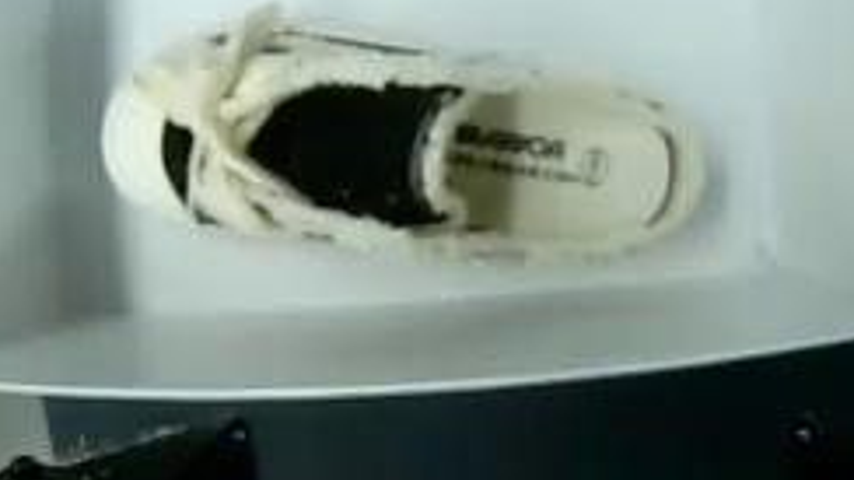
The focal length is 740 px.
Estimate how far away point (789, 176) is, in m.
0.319
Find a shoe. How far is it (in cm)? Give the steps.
Position in the image: (267, 127)
Edges: (385, 251), (421, 51)
Size in pixels = sqrt((421 - 385)^2 + (251 - 51)^2) = 203 px
True size: about 7.2 cm
Distance = focal length * true size / size in pixels = 740 * 7.2 / 203 = 26.2 cm
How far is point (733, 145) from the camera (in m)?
0.343
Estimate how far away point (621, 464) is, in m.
0.344
